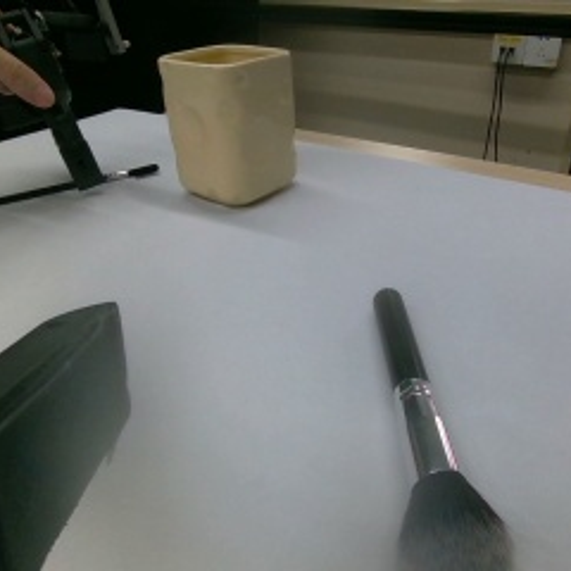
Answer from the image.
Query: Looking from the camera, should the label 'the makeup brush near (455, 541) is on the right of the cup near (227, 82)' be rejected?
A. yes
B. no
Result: B
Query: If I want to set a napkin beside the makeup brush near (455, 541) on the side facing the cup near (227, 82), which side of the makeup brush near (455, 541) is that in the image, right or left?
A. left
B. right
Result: A
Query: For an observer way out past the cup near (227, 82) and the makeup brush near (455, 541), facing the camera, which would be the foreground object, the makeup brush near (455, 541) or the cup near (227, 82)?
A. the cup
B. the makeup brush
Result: A
